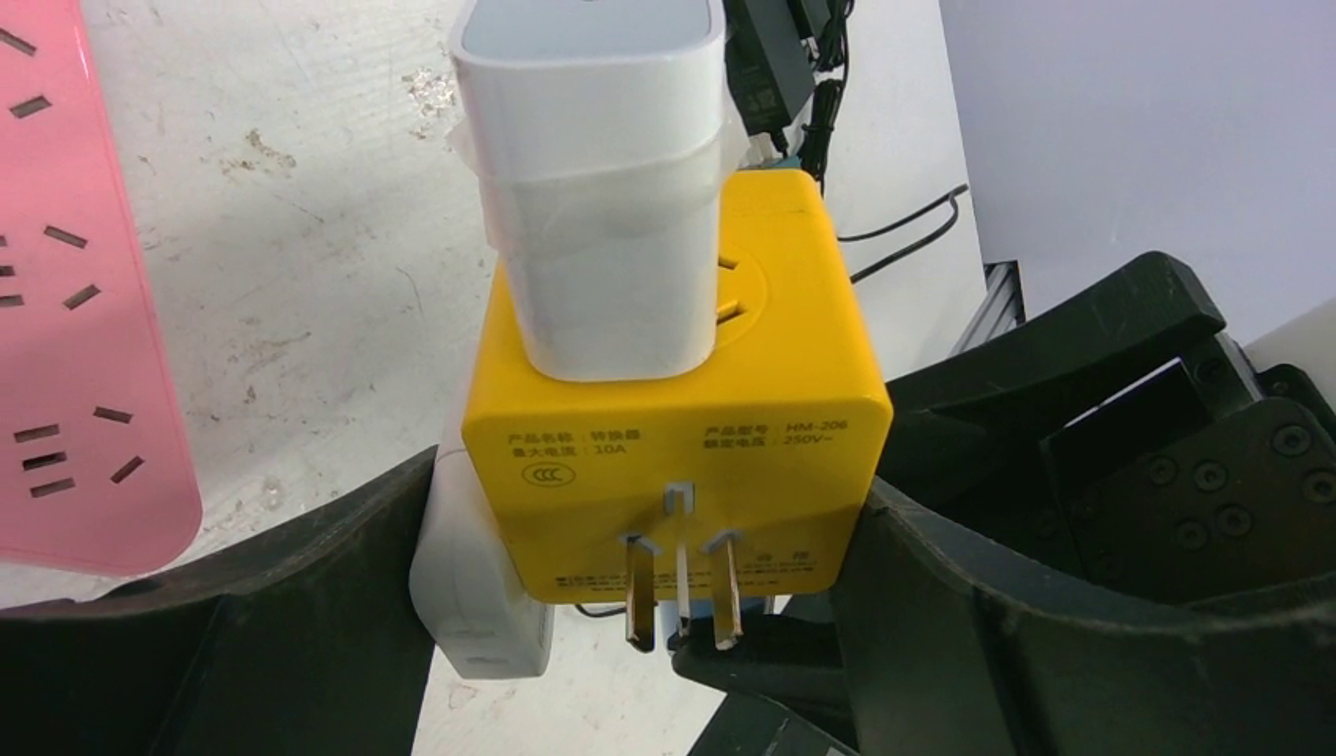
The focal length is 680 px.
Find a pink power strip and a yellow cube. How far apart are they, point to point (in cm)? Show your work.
Pink power strip: pixel (81, 284), depth ≈ 15.5 cm
Yellow cube: pixel (678, 427), depth ≈ 9.3 cm
Difference across the image ≈ 14.0 cm
Depth difference = 15.5 − 9.3 = 6.2 cm
Total distance = √(difference across the image² + depth difference²) = √(14.0² + 6.2²) = 15.3 cm
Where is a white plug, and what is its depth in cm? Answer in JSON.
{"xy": [475, 591], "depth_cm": 11.0}
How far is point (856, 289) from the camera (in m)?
0.498
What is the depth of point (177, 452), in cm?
17.2
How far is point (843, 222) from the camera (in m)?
0.481
